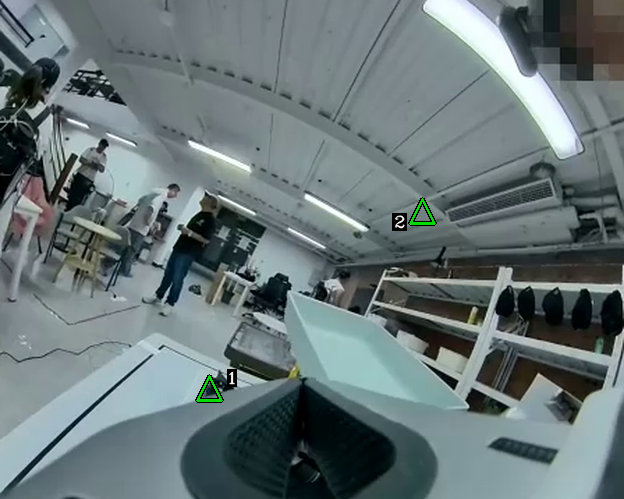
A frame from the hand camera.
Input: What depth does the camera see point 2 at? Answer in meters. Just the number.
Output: 3.0
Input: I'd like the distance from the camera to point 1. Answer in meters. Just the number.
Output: 0.3
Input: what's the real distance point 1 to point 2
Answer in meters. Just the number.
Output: 3.4
